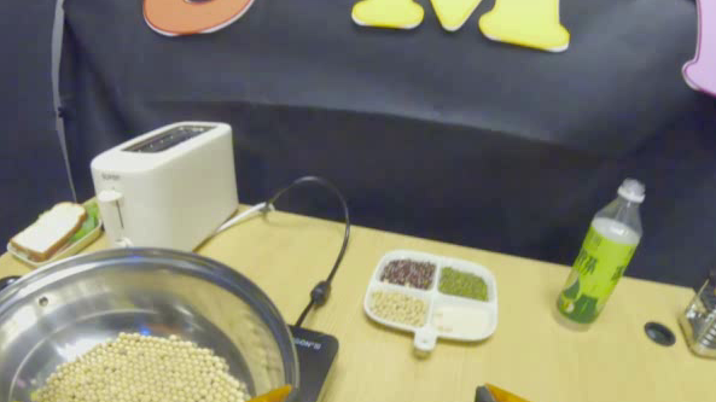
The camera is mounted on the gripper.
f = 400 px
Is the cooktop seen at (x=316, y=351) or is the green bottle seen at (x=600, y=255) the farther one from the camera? the green bottle
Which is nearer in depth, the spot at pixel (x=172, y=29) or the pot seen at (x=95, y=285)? the pot seen at (x=95, y=285)
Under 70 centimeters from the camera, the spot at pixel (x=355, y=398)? yes
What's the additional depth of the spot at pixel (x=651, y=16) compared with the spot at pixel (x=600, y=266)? around 9 centimeters
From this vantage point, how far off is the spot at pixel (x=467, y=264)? around 51 centimeters
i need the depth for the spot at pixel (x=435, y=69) around 59 centimeters
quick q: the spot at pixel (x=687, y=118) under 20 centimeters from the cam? no
